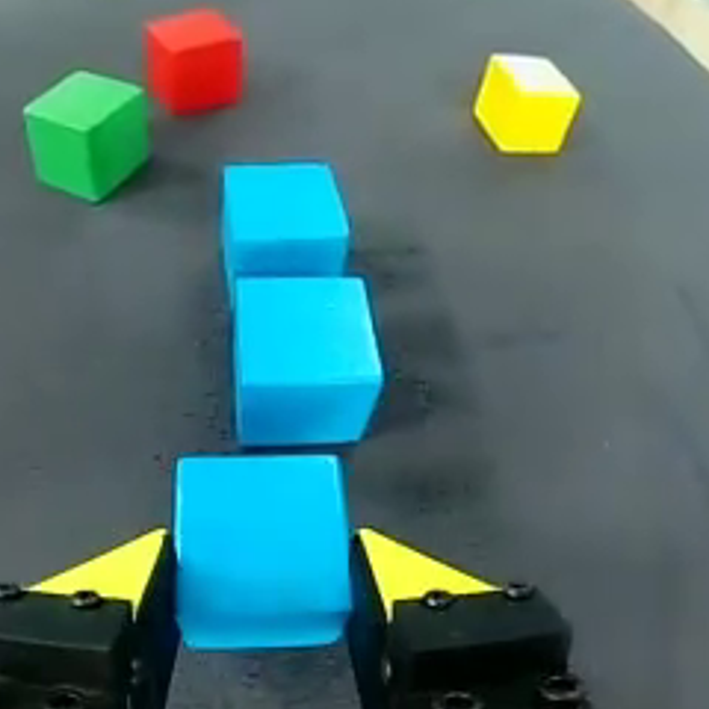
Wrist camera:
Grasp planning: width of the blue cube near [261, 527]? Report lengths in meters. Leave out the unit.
0.028
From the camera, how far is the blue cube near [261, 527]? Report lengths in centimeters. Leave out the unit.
9.7
